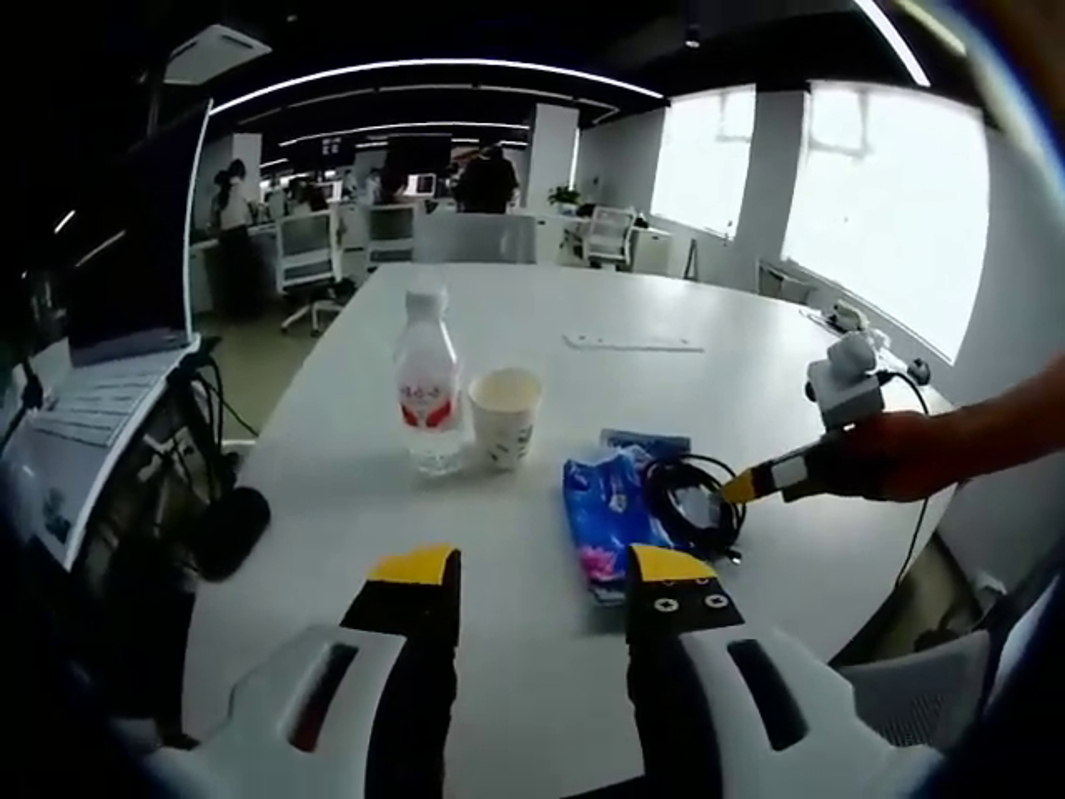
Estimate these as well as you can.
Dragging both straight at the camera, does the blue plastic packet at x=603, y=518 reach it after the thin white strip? No.
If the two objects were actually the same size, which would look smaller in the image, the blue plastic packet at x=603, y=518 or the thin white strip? The thin white strip.
